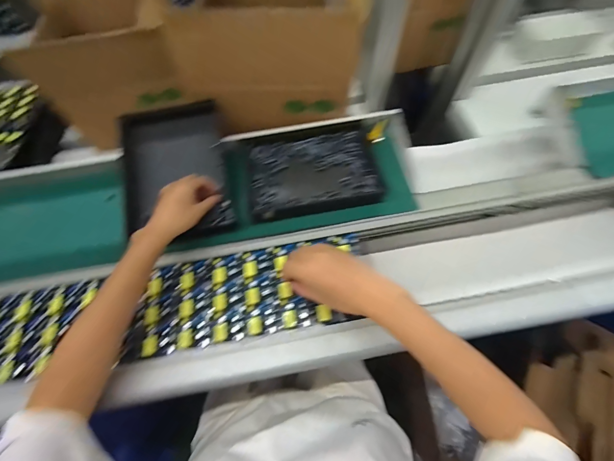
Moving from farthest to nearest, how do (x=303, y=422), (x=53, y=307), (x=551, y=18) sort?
(x=551, y=18), (x=53, y=307), (x=303, y=422)

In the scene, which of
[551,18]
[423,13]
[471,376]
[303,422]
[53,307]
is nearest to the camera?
[471,376]

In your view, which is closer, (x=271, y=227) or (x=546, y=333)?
(x=271, y=227)

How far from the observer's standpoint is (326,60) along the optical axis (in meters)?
0.448

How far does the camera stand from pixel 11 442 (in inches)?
10.24

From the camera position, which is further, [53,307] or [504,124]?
[504,124]

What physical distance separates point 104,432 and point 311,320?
31.7cm

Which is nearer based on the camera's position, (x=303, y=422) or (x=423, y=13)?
(x=303, y=422)

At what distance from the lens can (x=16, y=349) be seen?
397 mm

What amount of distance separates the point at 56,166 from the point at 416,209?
63.3cm

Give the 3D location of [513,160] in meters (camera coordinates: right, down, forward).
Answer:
(0.468, -0.159, 0.644)

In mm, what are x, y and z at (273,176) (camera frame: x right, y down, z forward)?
(-59, -96, 510)

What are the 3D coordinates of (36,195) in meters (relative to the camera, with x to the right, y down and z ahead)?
(-0.478, -0.061, 0.501)

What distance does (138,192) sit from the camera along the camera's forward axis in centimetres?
46.2

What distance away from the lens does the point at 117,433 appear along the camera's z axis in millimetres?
398

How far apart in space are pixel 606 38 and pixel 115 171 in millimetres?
1332

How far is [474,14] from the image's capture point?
659 mm

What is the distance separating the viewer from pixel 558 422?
0.690 m

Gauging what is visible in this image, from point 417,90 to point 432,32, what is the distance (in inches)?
13.26

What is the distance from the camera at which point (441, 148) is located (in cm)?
70.0

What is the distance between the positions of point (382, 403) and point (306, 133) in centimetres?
51.4

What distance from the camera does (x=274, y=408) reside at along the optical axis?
45.2 cm
